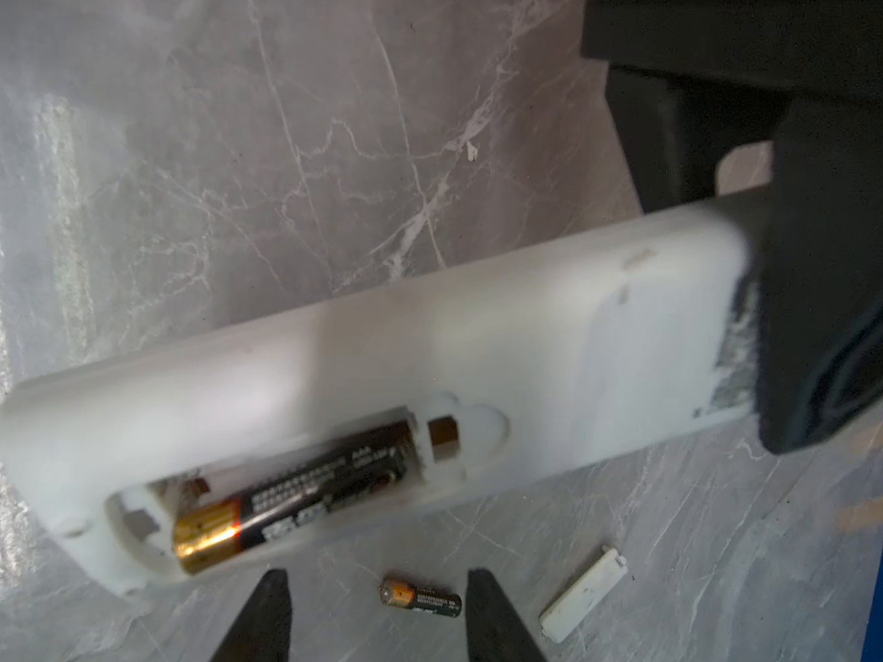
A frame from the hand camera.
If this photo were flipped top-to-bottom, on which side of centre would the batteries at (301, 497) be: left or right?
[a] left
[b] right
a
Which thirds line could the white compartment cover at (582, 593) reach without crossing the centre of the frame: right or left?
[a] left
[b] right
b
